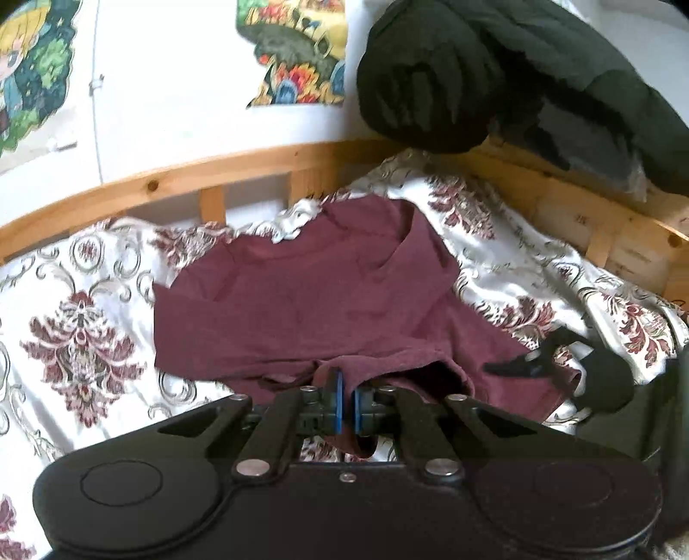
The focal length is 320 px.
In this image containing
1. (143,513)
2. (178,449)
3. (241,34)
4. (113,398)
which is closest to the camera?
(143,513)

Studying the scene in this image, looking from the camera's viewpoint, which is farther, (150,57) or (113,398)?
(150,57)

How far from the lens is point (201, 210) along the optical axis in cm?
54.0

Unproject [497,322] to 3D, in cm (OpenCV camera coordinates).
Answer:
(21.9, 3.6, 44.0)

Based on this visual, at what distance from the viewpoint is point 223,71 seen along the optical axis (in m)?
0.48

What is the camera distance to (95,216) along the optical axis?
41.6 centimetres

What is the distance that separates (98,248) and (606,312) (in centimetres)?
75.7

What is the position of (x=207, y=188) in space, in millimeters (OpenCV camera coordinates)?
(-256, -199, 528)

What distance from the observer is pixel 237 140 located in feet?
1.87

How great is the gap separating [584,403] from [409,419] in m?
0.17

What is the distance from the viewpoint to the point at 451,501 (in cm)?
4.9

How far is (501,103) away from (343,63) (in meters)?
0.39

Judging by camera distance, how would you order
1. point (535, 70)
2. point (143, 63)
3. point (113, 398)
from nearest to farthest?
point (113, 398)
point (535, 70)
point (143, 63)

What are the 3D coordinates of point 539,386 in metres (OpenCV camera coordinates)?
(0.218, 0.101, 0.313)

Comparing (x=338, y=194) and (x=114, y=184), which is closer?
(x=114, y=184)

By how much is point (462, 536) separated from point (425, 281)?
0.46 metres

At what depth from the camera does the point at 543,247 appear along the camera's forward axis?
1.705ft

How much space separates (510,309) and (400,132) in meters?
0.33

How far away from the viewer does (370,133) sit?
0.74 meters

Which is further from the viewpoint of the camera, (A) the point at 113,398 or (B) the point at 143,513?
(A) the point at 113,398

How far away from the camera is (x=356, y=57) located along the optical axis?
0.61 m

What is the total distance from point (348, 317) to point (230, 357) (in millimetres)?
160

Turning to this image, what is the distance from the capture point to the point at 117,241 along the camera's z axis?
421 millimetres
